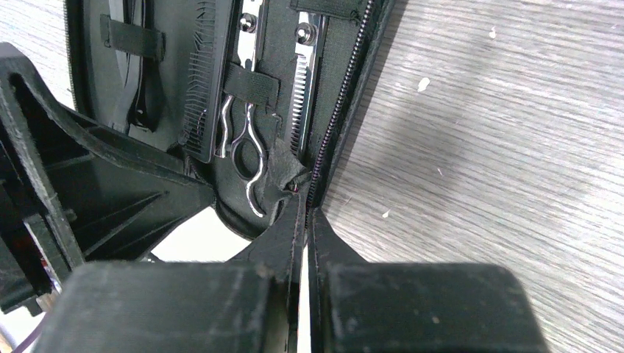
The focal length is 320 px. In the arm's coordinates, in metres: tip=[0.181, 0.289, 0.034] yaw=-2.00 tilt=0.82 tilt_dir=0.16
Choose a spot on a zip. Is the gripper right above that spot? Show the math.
Zip: at (336, 114)
Going straight down, the gripper lands at: (330, 201)
Error right in the picture ≈ 0.009 m
Error up in the picture ≈ 0.046 m
Picture right, in the arm's axes = (cos(yaw), sin(yaw)) = (cos(-2.00), sin(-2.00)) = (-0.416, -0.909)
Picture up, in the arm's axes = (-sin(yaw), cos(yaw)) = (0.909, -0.416)
Move = error right × picture right + error up × picture up = 0.009 × (-0.416, -0.909) + 0.046 × (0.909, -0.416) = (0.038, -0.027) m
Target = tip + move = (0.181, 0.289) + (0.038, -0.027) = (0.219, 0.262) m
Length of the move = √(0.038² + (-0.027)²) = 0.047 m
Lined up (within 0.02 m)? 0.047 ≥ 0.02, so no
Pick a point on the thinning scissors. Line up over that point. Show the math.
Thinning scissors: at (252, 43)
Going straight down, the gripper lands at: (330, 201)
Error right in the picture ≈ -0.038 m
Error up in the picture ≈ 0.079 m
Picture right, in the arm's axes = (cos(yaw), sin(yaw)) = (cos(-2.00), sin(-2.00)) = (-0.416, -0.909)
Picture up, in the arm's axes = (-sin(yaw), cos(yaw)) = (0.909, -0.416)
Move = error right × picture right + error up × picture up = -0.038 × (-0.416, -0.909) + 0.079 × (0.909, -0.416) = (0.088, 0.002) m
Target = tip + move = (0.181, 0.289) + (0.088, 0.002) = (0.269, 0.291) m
Length of the move = √(0.088² + 0.002²) = 0.088 m
Already lined up (within 0.02 m)? 0.088 ≥ 0.02, so no
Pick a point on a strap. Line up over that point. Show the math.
Strap: at (139, 40)
Going straight down, the gripper lands at: (330, 201)
Error right in the picture ≈ -0.112 m
Error up in the picture ≈ 0.085 m
Picture right, in the arm's axes = (cos(yaw), sin(yaw)) = (cos(-2.00), sin(-2.00)) = (-0.416, -0.909)
Picture up, in the arm's axes = (-sin(yaw), cos(yaw)) = (0.909, -0.416)
Move = error right × picture right + error up × picture up = -0.112 × (-0.416, -0.909) + 0.085 × (0.909, -0.416) = (0.124, 0.066) m
Target = tip + move = (0.181, 0.289) + (0.124, 0.066) = (0.305, 0.355) m
Length of the move = √(0.124² + 0.066²) = 0.140 m
Already lined up (within 0.02 m)? 0.140 ≥ 0.02, so no
